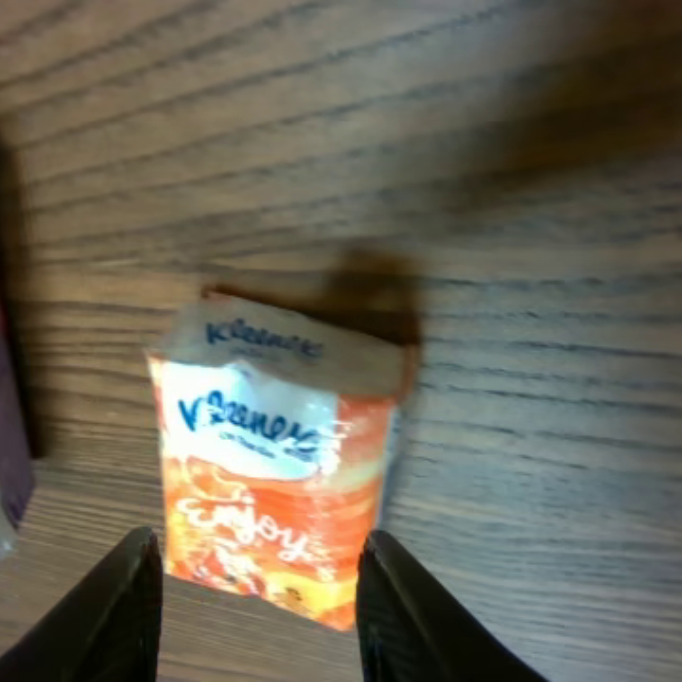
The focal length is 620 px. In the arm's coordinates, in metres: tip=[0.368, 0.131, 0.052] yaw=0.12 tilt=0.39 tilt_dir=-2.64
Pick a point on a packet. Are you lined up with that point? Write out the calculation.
Packet: at (281, 387)
Going straight down, the gripper lands at: (312, 440)
Offset right in the picture ≈ -0.007 m
Offset up in the picture ≈ 0.009 m
Picture right, in the arm's axes = (cos(yaw), sin(yaw)) = (cos(0.12), sin(0.12)) = (0.993, 0.120)
Picture up, in the arm's axes = (-sin(yaw), cos(yaw)) = (-0.120, 0.993)
Move = offset right × picture right + offset up × picture up = -0.007 × (0.993, 0.120) + 0.009 × (-0.120, 0.993) = (-0.008, 0.008) m
New position = tip + move = (0.368, 0.131) + (-0.008, 0.008) = (0.360, 0.139) m
Length of the move = √((-0.008)² + 0.008²) = 0.011 m
Lined up (within 0.02 m)? 0.011 < 0.02, so yes
